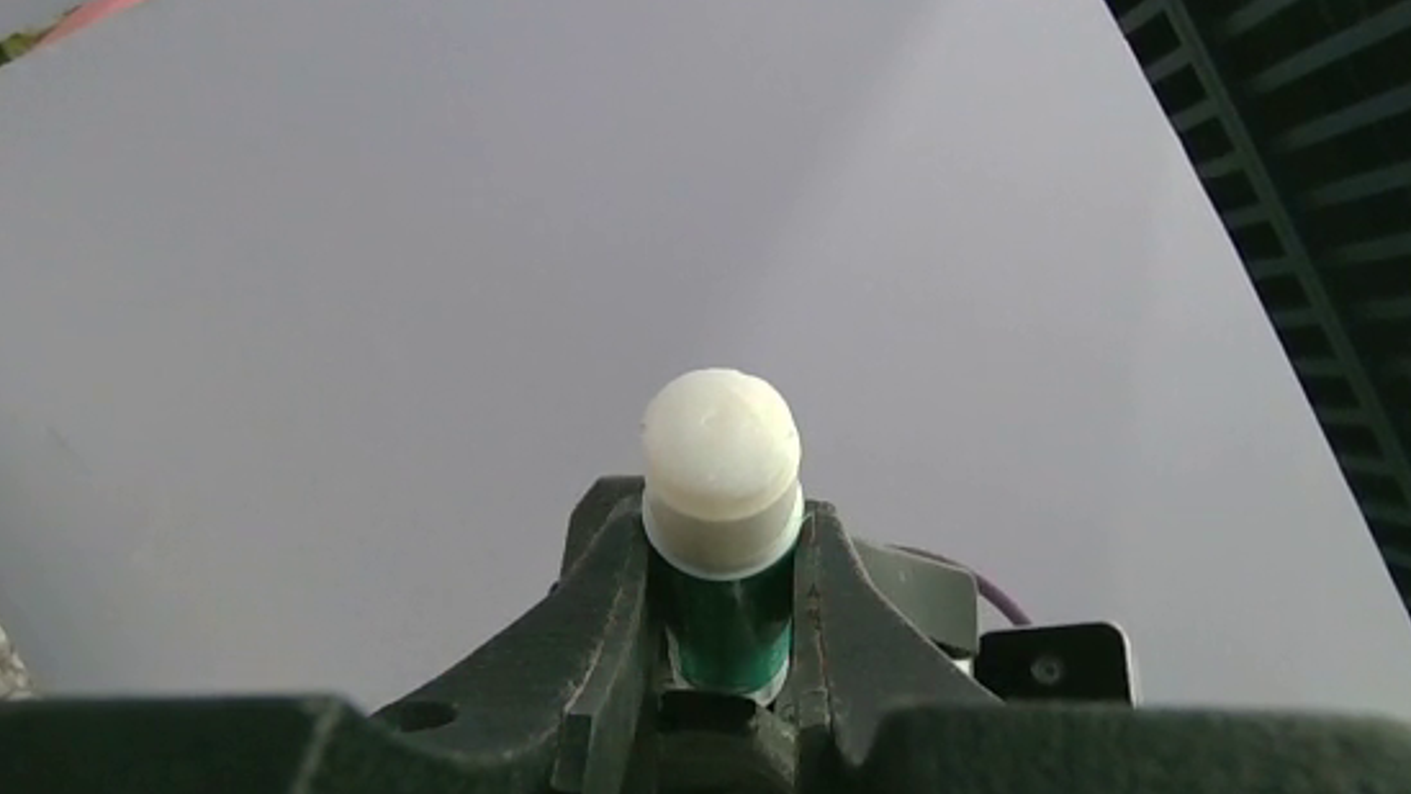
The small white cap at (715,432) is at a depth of 0.11 m.
